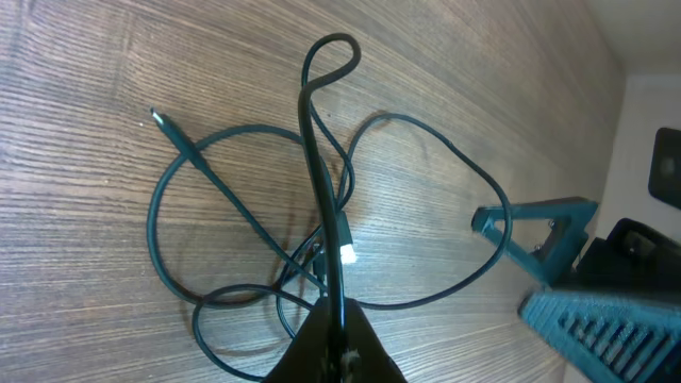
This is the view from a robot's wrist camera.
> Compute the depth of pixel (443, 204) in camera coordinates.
Approximately 35.8 centimetres.
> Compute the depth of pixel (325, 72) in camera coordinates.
Approximately 24.3 centimetres.
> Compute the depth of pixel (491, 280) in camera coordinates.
Approximately 45.5 centimetres.
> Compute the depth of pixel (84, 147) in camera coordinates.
Approximately 16.2 centimetres.
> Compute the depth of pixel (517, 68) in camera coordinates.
Approximately 42.1 centimetres.
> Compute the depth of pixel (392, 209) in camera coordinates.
Approximately 30.8 centimetres.
